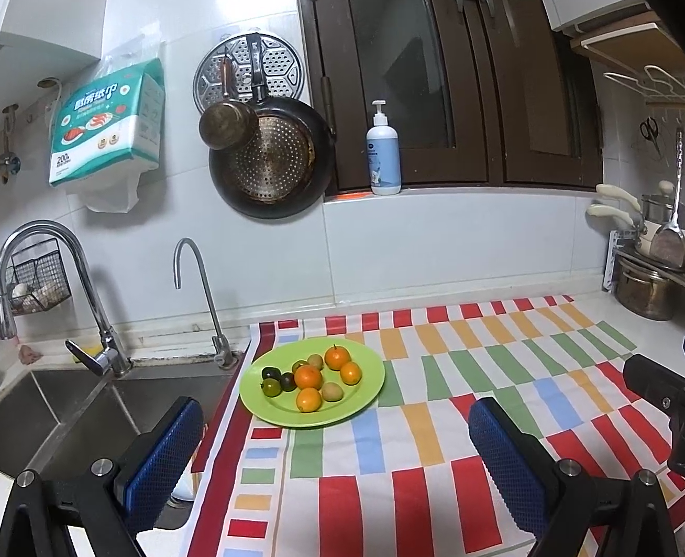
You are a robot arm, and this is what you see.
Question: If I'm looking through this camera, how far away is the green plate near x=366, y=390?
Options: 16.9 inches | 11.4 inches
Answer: 16.9 inches

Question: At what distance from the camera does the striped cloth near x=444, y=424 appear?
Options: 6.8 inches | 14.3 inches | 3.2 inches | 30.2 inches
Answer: 14.3 inches

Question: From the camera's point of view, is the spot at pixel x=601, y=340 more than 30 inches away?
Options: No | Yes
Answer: No

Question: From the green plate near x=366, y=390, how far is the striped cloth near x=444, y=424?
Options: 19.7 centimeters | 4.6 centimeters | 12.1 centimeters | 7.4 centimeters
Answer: 12.1 centimeters

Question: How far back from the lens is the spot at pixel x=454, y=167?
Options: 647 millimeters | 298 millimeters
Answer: 647 millimeters

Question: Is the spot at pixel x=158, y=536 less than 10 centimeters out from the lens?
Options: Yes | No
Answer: No

